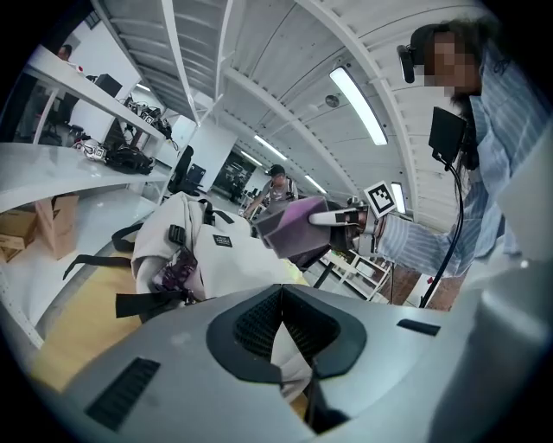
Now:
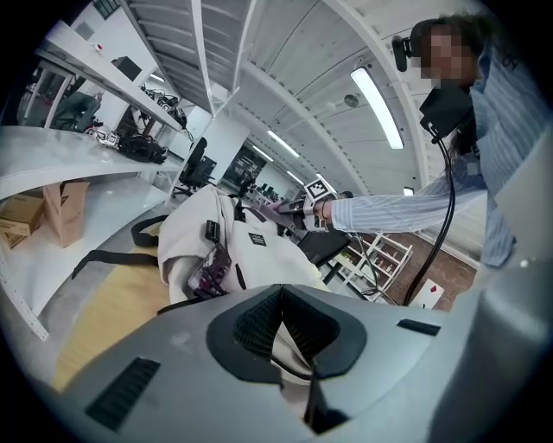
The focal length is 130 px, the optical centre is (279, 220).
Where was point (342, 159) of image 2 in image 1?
[329, 160]
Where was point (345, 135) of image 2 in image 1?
[329, 135]
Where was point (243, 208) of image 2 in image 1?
[213, 212]
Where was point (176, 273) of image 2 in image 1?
[142, 272]
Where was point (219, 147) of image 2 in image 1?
[207, 154]
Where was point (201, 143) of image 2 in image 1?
[187, 151]
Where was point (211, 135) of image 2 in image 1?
[197, 143]
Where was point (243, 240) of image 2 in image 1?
[206, 242]
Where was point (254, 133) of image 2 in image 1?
[241, 139]
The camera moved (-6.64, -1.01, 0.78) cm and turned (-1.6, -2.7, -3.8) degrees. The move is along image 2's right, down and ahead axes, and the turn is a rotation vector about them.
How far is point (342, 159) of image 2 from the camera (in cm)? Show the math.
Same point in image 1: (329, 160)
Lens distortion: too large to triangulate
Depth by eye ≈ 298.1 cm
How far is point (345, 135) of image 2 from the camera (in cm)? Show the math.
Same point in image 1: (329, 135)
Lens distortion: too large to triangulate
Depth by eye ≈ 235.5 cm
